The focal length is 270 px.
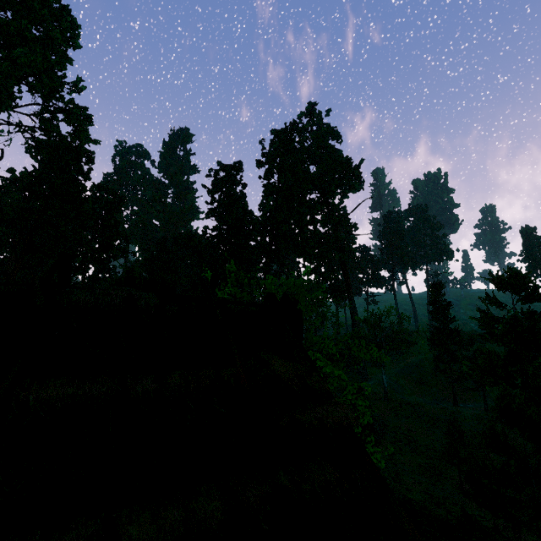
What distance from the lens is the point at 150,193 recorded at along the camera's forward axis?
67.6m

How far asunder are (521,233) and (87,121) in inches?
3684

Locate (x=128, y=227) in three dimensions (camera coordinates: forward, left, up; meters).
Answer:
(65.00, 34.02, 10.26)

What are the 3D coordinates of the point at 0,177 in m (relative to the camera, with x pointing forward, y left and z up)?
(30.45, 30.41, 10.52)

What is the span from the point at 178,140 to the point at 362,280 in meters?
65.2

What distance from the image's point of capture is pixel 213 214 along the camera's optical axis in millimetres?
44906

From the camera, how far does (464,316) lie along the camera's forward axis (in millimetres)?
77312

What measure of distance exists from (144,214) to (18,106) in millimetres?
40506

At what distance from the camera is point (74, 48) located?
34.8m

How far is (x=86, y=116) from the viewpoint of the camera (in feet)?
114

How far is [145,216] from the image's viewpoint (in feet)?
221

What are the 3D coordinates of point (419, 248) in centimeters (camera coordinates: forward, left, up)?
(7356, -4057, 586)

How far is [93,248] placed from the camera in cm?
3244

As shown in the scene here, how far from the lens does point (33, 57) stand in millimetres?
27266

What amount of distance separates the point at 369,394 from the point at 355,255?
20.3 meters

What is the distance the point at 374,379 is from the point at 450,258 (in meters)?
45.3

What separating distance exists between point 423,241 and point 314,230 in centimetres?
3487

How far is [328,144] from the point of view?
53.8 meters
